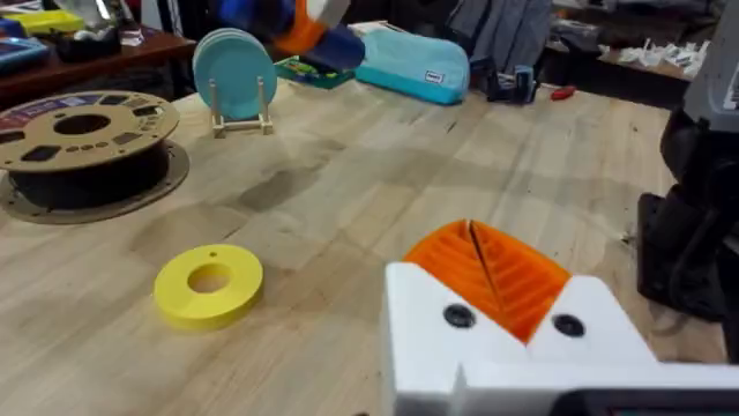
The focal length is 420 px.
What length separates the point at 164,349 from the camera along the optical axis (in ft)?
1.05

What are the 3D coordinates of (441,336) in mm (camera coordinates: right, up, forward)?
(19, -32, 107)

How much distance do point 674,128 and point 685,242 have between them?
0.12 meters

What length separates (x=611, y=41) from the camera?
1.81 meters

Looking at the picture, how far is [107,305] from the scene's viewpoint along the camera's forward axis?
1.150ft

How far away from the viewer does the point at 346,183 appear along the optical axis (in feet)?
1.73

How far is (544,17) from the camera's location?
1.68 meters

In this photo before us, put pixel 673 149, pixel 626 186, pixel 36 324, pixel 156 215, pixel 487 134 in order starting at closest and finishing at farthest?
pixel 36 324 → pixel 673 149 → pixel 156 215 → pixel 626 186 → pixel 487 134

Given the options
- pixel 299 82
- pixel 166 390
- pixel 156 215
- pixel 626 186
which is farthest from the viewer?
pixel 299 82

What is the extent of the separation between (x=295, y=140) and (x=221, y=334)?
0.34 metres

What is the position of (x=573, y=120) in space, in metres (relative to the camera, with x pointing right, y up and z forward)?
(0.363, 0.160, 0.737)

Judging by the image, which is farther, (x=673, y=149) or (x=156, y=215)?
(x=156, y=215)

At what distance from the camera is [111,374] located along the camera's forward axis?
0.30 meters

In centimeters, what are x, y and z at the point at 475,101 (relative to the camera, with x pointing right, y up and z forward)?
(20.3, 20.7, 78.5)

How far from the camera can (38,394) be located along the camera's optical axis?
28.7cm

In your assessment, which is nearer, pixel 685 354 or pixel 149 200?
pixel 685 354

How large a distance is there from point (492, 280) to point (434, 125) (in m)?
0.58

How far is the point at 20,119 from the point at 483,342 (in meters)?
0.56

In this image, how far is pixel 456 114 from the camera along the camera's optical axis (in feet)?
2.39

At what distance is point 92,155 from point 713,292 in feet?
1.99

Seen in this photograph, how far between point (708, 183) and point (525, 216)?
0.18 metres

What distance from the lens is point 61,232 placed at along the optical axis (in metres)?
0.42

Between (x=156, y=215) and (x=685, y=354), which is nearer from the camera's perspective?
(x=685, y=354)
